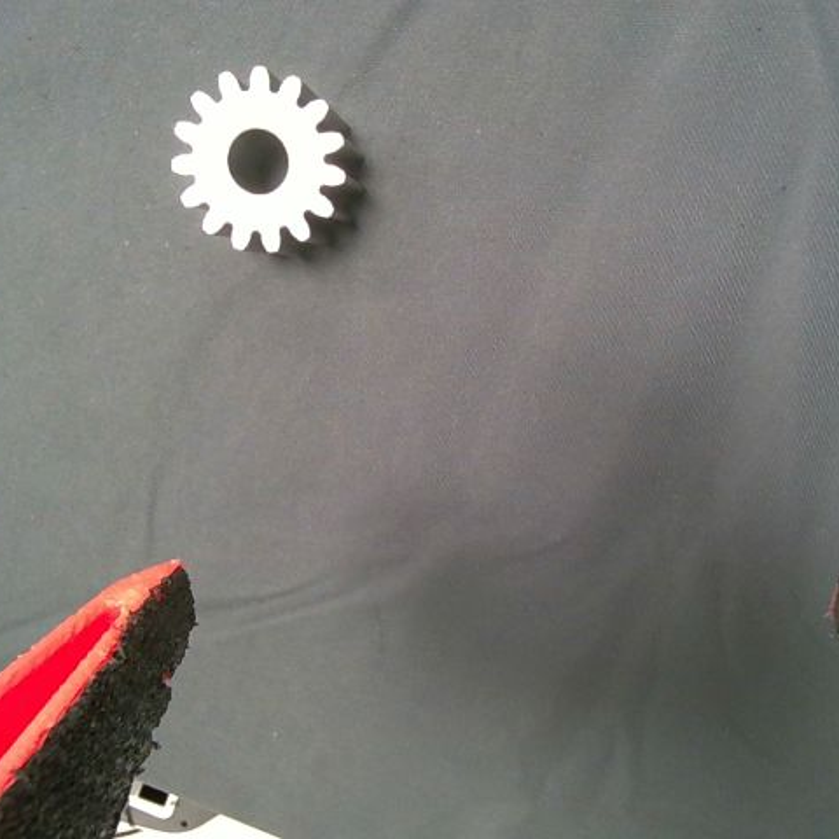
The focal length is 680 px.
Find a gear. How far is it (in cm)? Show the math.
Pixel: (263, 161)
Opposite edges: (202, 205), (327, 107)
Apparent size = √((327 - 202)² + (205 - 107)²) = 159 px
Real size ≈ 3.7 cm
Distance = focal length × real size / apparent size = 680 × 3.7 / 159 = 15.8 cm
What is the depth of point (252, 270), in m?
0.186
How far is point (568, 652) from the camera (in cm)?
20.7
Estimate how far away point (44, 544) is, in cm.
20.6
